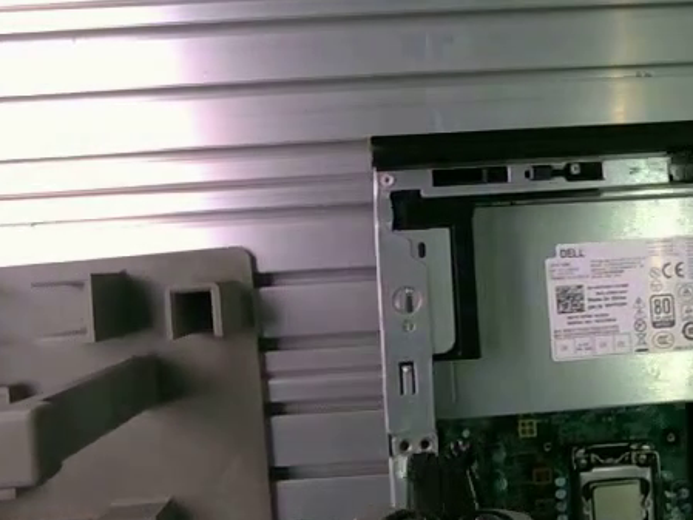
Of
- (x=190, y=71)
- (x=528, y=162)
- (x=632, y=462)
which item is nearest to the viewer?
(x=528, y=162)

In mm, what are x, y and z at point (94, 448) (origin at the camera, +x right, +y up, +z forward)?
(-150, -113, 383)

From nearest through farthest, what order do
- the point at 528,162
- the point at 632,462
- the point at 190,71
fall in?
the point at 528,162, the point at 632,462, the point at 190,71

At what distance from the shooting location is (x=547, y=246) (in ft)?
0.713

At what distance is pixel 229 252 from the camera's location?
14.90 inches

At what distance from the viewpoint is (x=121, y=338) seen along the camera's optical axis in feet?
1.249

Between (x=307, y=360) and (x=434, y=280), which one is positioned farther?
(x=307, y=360)

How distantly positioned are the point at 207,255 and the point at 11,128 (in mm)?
147

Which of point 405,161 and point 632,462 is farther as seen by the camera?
point 632,462

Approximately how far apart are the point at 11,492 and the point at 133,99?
9.65 inches

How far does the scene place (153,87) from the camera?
1.268ft

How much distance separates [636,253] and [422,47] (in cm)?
21.4

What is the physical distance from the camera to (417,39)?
0.375 meters

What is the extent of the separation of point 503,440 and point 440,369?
0.531 ft

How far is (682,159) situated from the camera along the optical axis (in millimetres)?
205

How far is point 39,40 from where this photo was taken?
39.2 centimetres

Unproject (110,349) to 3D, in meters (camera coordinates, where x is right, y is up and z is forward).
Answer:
(-0.141, -0.053, 0.381)

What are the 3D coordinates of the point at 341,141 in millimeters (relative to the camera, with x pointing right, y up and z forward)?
(-2, 74, 378)

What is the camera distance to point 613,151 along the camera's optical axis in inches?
8.09

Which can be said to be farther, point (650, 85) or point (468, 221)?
point (650, 85)

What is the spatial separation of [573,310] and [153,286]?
25.6 centimetres

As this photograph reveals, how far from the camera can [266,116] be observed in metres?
0.381

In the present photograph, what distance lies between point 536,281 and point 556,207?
2.8 centimetres
